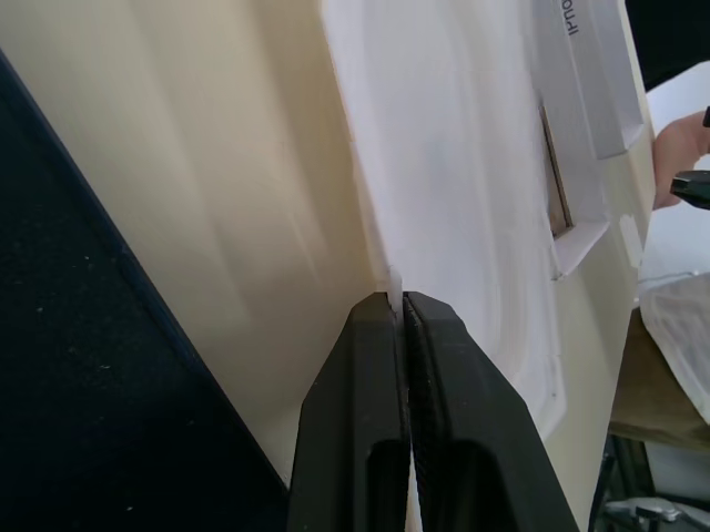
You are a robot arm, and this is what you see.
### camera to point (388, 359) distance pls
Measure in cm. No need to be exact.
7 cm

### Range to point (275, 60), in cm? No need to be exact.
10 cm

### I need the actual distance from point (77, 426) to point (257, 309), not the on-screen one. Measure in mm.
36 mm

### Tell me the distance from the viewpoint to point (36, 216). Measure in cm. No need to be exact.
6 cm

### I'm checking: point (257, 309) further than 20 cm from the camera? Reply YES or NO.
NO

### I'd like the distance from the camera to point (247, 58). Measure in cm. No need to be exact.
10 cm

